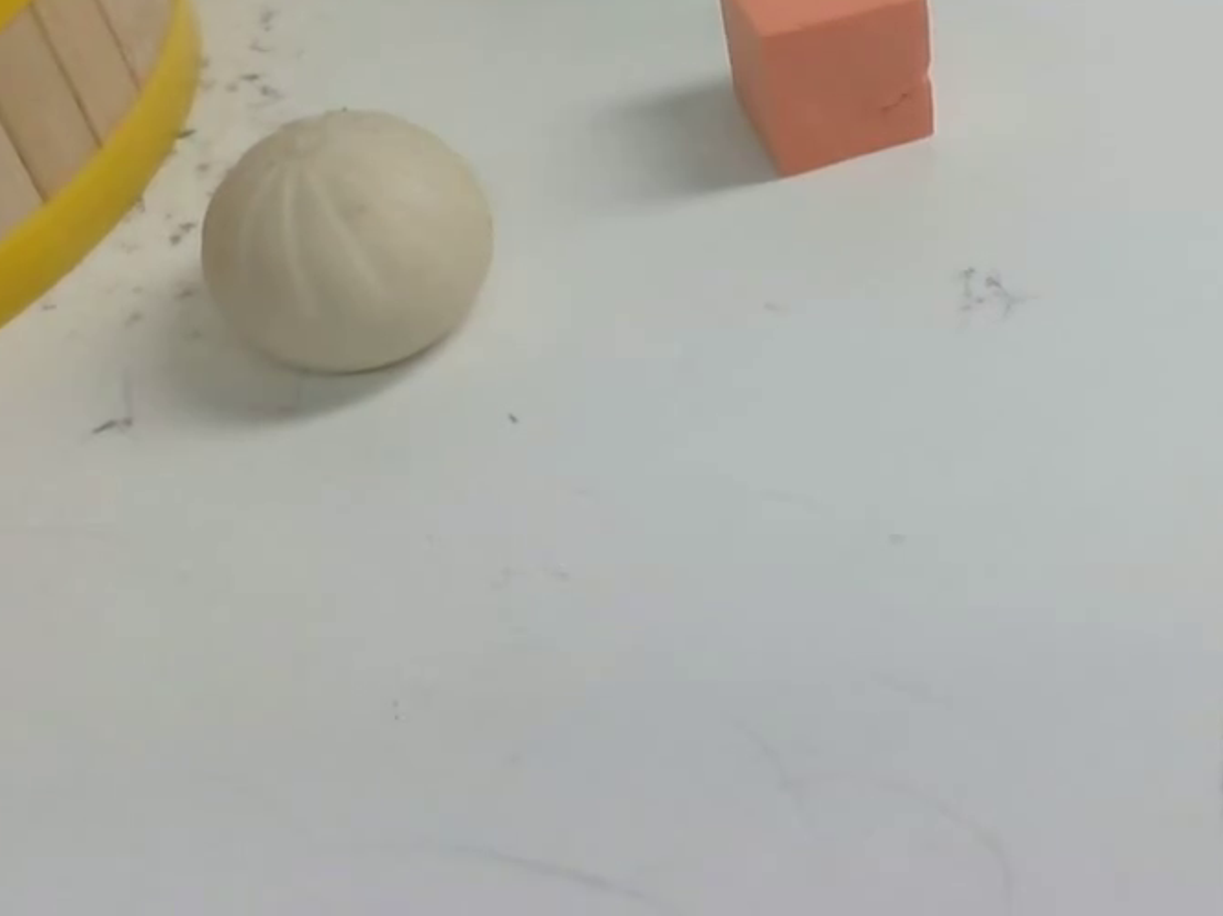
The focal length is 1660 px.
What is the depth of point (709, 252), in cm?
31.7
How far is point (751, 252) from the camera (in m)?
0.316
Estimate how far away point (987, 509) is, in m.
0.267
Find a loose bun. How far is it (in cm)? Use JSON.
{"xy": [346, 239], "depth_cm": 28.2}
